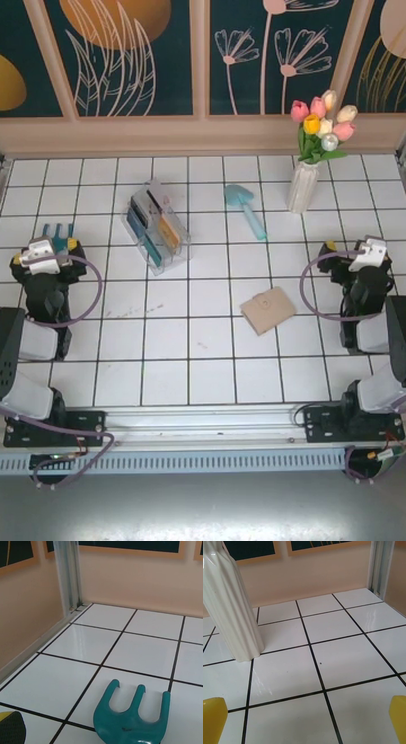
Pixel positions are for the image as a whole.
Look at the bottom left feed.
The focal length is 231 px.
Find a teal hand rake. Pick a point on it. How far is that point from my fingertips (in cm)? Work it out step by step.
Where the fingertips would meet: pixel (135, 723), depth ≈ 9.4 cm
Teal hand rake: pixel (132, 719), depth ≈ 22.2 cm
Ahead = object depth - fingertip depth = 22.2 - 9.4 = 12.8 cm
Right of the fingertips ≈ -0.1 cm
Down from the fingertips ≈ 4.4 cm
Total distance = √(ahead² + right² + down²) = √(12.8² + (-0.1)² + 4.4²) = 13.5 cm
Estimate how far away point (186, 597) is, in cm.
48.9
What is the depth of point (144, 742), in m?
0.205
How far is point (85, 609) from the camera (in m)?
0.479
